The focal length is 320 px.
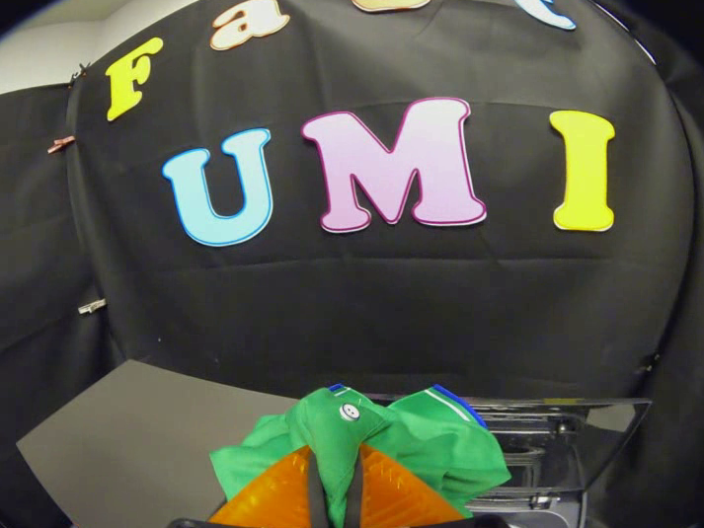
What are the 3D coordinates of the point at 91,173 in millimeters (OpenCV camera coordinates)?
(-849, -395, 776)

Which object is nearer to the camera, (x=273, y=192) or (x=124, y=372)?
(x=124, y=372)

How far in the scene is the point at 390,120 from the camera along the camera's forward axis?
597 millimetres

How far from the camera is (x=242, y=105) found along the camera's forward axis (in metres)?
0.641

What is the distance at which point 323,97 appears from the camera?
1.991 feet

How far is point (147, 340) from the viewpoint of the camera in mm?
957

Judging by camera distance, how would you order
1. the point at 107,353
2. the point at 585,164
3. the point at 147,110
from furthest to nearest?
1. the point at 107,353
2. the point at 147,110
3. the point at 585,164

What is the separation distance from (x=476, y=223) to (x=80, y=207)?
1186mm

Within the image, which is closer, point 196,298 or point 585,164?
point 585,164

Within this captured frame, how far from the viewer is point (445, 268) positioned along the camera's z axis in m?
0.676

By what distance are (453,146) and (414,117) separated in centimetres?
10.1

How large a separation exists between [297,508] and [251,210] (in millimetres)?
731

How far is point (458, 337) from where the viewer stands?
0.724 m

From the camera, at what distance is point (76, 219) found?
2.623 ft

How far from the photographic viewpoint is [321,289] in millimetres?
762

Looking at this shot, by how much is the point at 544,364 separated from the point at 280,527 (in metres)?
0.844

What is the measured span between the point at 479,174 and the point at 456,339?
0.433 metres

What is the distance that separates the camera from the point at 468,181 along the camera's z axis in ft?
1.978

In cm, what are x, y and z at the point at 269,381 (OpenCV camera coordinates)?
(-25.7, 41.0, 91.2)

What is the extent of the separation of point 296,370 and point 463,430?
813 millimetres

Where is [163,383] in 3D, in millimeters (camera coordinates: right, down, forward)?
(-271, 186, 375)

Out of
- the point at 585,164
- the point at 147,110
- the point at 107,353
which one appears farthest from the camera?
the point at 107,353
